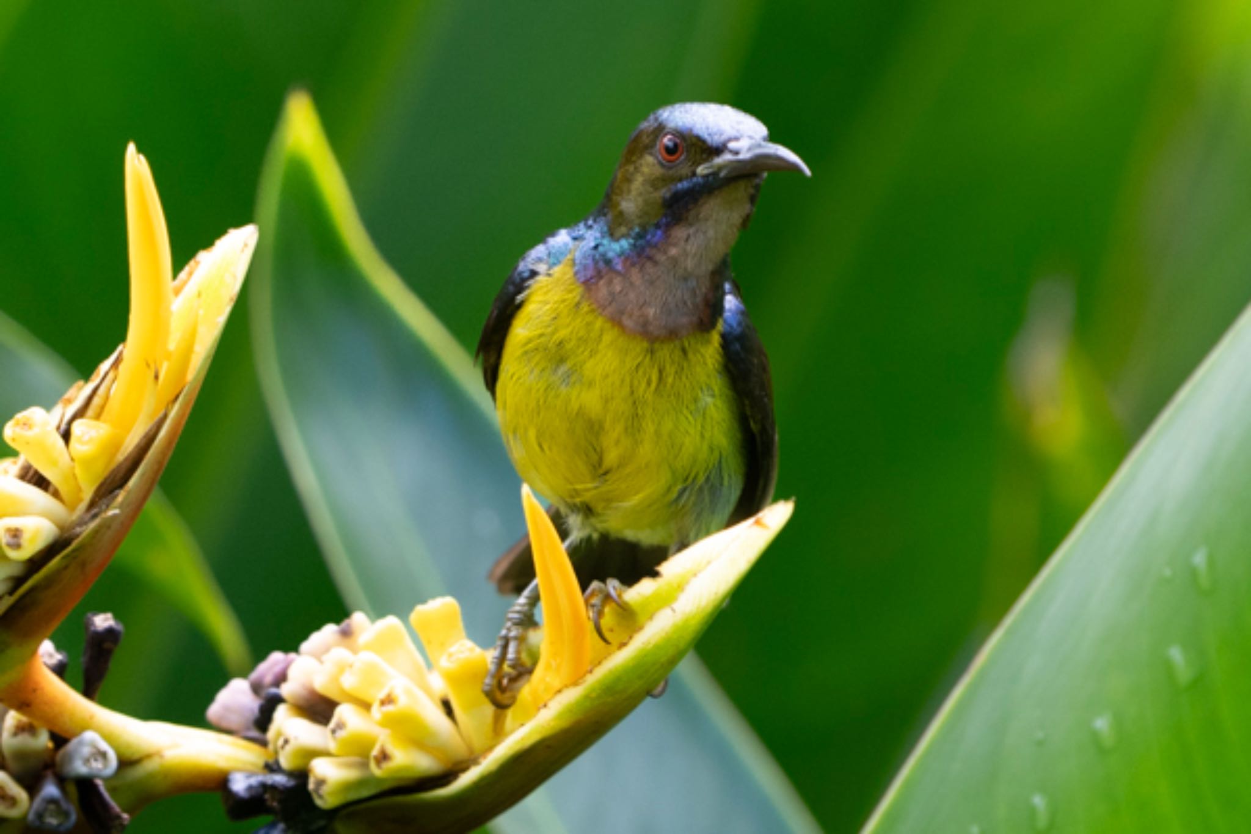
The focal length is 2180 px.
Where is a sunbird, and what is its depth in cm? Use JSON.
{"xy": [638, 364], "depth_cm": 27.2}
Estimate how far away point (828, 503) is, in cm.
33.9
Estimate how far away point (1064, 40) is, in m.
0.34
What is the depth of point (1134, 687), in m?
0.18
